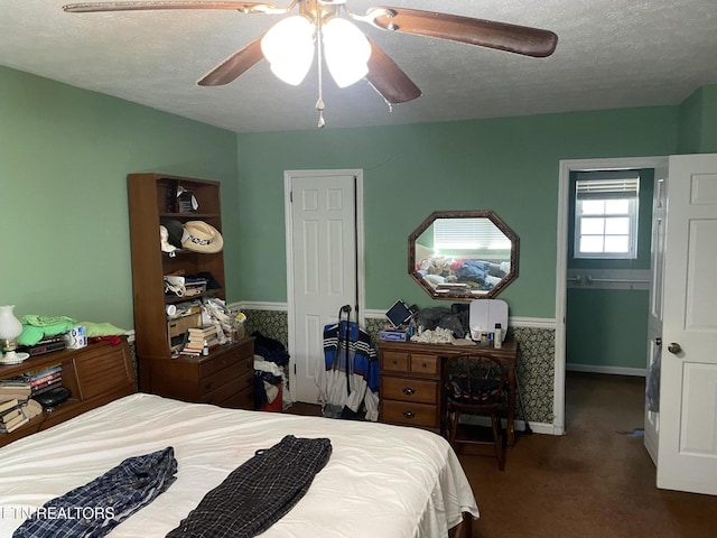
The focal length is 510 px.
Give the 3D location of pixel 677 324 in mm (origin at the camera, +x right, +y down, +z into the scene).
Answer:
(1875, 326, 2975)

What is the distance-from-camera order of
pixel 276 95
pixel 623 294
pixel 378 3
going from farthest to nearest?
pixel 623 294, pixel 276 95, pixel 378 3

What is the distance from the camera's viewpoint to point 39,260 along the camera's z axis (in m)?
2.71

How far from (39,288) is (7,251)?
0.27 meters

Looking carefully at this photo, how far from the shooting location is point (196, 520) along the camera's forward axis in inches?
60.0

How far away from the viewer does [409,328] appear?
3877 millimetres

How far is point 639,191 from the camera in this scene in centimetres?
521

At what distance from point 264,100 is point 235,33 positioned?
114 centimetres

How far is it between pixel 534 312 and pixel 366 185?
5.54 feet

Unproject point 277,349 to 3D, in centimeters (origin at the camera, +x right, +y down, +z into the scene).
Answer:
(-71, 70, 439)

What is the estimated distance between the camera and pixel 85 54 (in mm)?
2350

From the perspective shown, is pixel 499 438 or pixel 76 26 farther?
pixel 499 438

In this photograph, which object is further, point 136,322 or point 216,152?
point 216,152

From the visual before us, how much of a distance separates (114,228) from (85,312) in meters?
0.55

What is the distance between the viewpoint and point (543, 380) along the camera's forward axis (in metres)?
3.89

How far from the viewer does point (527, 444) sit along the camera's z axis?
147 inches

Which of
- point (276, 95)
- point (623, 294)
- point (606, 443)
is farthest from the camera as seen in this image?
point (623, 294)

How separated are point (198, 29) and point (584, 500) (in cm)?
320

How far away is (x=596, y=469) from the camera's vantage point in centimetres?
334

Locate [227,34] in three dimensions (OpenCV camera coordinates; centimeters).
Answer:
(-55, -99, 213)

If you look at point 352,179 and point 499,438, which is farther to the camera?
point 352,179

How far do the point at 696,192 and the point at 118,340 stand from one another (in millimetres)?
3396

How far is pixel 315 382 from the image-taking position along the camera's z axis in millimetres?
4543
